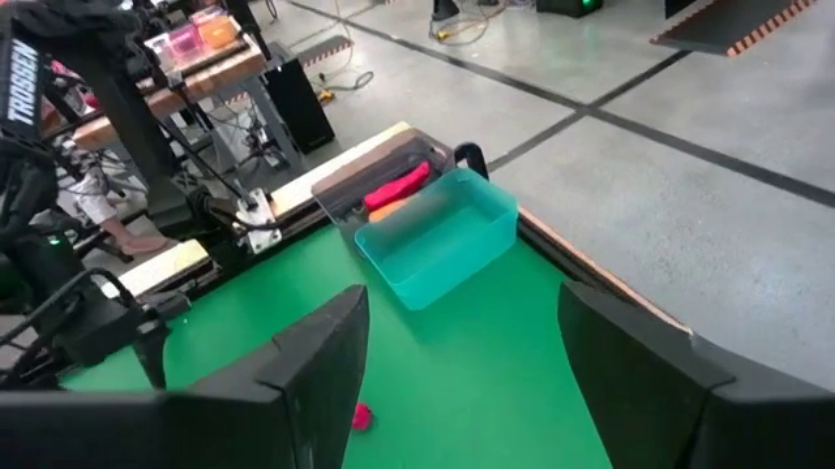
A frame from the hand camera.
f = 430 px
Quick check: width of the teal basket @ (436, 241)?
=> I'd put it at 19.8 centimeters.
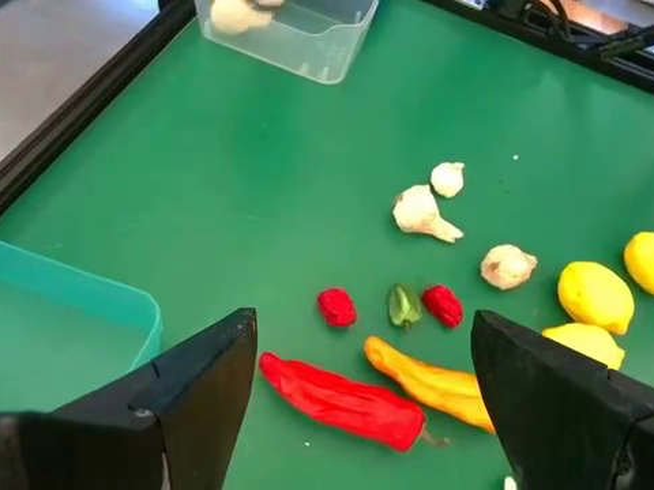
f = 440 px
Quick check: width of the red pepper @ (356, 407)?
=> I'd put it at 3.3 centimeters.
